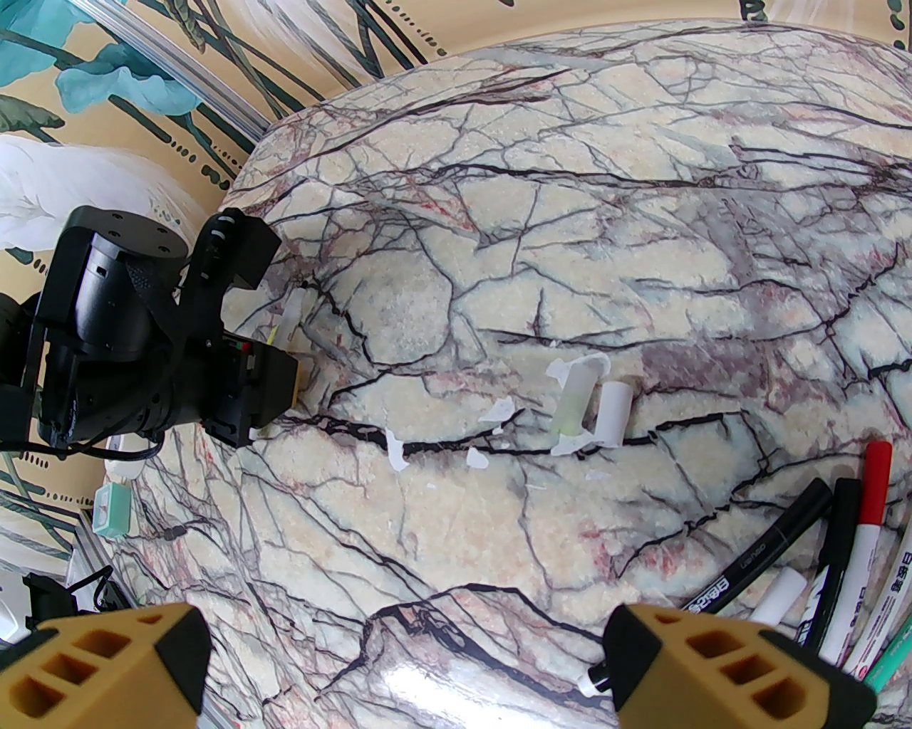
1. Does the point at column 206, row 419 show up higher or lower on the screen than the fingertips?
higher
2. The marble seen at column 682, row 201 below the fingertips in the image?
no
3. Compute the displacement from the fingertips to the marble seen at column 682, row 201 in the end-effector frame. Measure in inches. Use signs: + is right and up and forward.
(+6, +3, +8)
